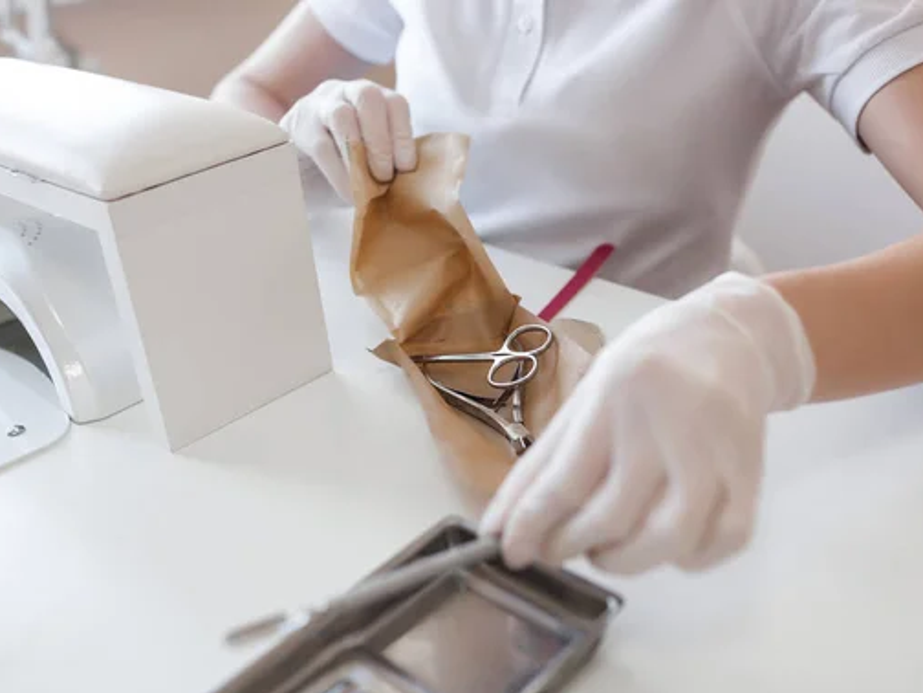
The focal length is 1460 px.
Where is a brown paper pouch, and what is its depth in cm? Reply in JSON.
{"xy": [449, 307], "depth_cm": 84.6}
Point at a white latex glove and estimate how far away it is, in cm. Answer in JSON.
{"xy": [660, 439], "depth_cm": 63.0}
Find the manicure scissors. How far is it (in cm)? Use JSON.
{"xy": [502, 356], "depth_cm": 79.7}
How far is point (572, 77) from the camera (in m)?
1.001
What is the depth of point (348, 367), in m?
0.855
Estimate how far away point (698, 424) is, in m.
0.631
